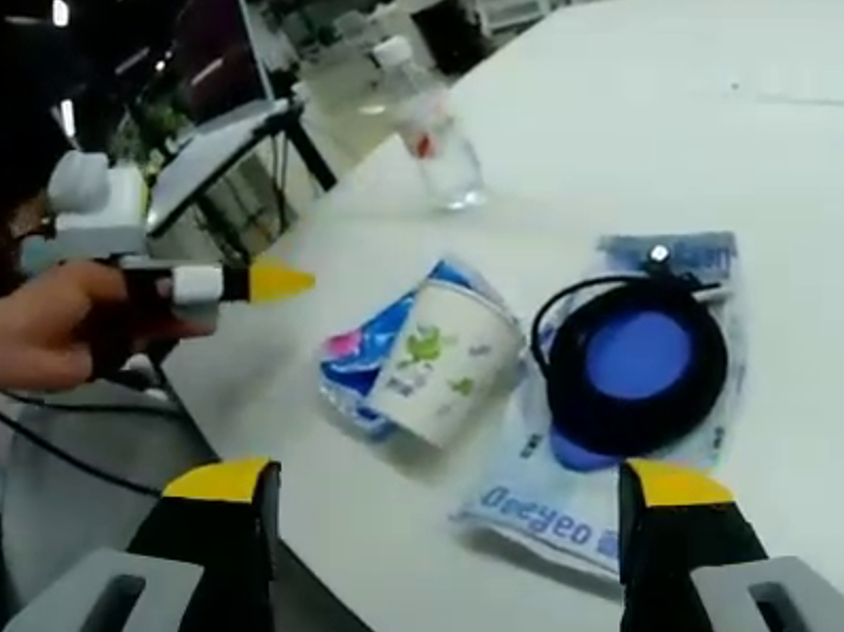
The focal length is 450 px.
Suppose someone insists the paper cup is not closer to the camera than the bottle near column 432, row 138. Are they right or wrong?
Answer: wrong
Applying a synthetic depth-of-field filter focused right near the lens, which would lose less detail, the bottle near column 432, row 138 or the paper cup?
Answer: the paper cup
